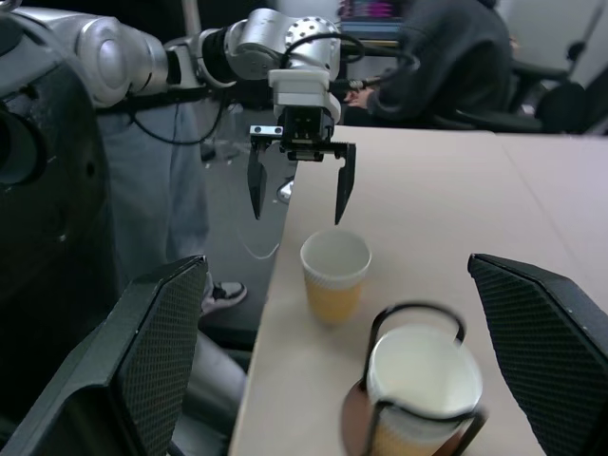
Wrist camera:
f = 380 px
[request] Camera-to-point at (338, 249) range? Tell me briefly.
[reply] Around 0.406 m.
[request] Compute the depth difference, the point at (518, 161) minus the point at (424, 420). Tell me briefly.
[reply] By about 0.479 m.
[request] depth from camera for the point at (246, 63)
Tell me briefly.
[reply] Roughly 0.397 m from the viewpoint.
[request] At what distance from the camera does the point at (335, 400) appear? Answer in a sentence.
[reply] It's about 0.348 m away.
